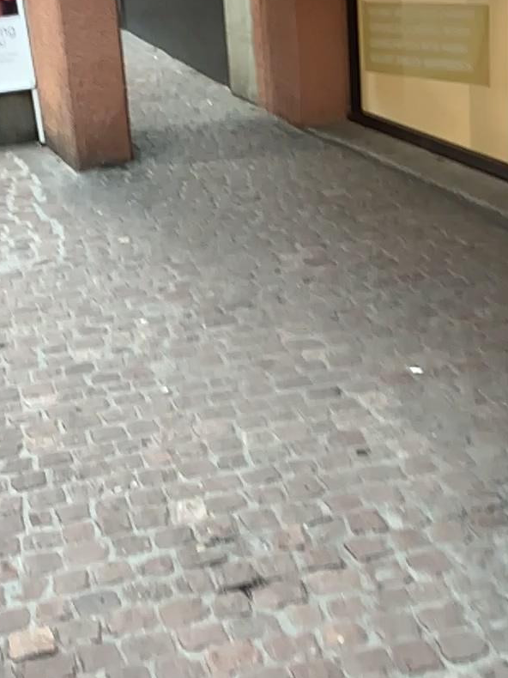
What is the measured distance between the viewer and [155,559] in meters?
3.06

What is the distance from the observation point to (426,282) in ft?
15.1

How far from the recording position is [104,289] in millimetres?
4761

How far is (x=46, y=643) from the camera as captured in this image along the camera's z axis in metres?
2.78

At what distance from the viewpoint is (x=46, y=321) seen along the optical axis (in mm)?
4506

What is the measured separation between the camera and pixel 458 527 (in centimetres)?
311

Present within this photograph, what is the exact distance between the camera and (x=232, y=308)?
4503 mm

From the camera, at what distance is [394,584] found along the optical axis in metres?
2.91

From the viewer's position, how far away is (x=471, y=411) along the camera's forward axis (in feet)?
12.0
